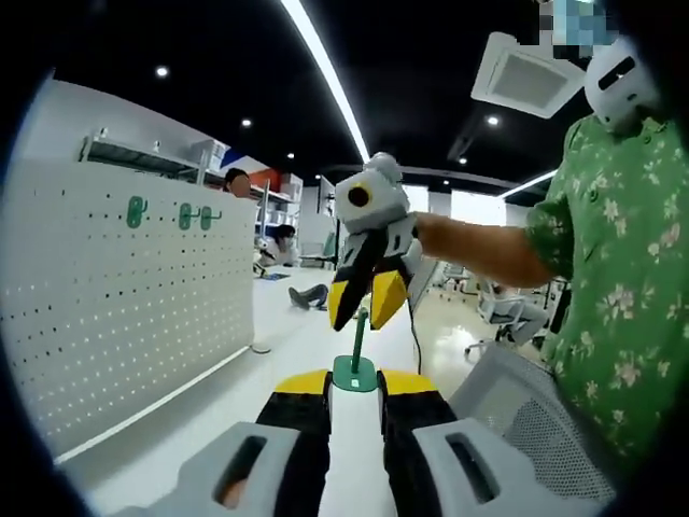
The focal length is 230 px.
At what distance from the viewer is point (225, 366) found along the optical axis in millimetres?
412

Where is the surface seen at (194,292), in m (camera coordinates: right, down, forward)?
(-0.283, 0.052, 0.342)

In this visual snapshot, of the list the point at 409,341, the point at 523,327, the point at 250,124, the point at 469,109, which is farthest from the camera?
the point at 250,124

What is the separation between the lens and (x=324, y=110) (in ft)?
9.145

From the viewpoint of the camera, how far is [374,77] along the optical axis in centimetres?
197.0

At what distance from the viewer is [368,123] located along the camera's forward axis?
313.1 centimetres

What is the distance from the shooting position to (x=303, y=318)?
0.799 meters

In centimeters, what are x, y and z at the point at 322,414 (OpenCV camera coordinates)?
(-1.0, 5.3, 6.7)

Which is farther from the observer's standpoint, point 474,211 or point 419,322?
point 474,211

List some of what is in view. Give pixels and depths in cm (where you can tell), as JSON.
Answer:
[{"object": "white perforated mounting plate", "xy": [118, 302]}, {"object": "green hook assembly", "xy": [355, 361], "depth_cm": 12.2}]

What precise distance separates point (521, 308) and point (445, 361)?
925mm

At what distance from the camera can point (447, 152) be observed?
145.71 inches

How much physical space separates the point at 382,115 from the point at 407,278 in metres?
3.505

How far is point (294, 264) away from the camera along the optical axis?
2.341 meters

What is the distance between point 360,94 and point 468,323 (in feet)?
11.914

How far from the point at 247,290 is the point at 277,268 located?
144.7 centimetres

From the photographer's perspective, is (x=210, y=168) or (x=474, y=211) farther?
(x=474, y=211)

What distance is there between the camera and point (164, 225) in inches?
10.31
